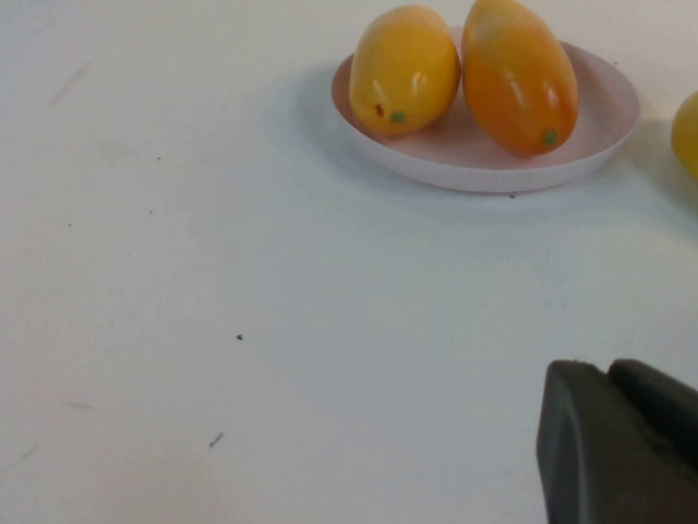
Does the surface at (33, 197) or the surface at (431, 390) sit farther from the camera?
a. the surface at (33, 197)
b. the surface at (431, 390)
a
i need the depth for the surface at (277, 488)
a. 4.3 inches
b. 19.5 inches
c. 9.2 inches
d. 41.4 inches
c
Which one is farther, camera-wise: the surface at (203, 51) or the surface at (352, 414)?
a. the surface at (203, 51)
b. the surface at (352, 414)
a
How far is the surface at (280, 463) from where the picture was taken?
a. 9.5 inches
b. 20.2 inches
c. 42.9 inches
a
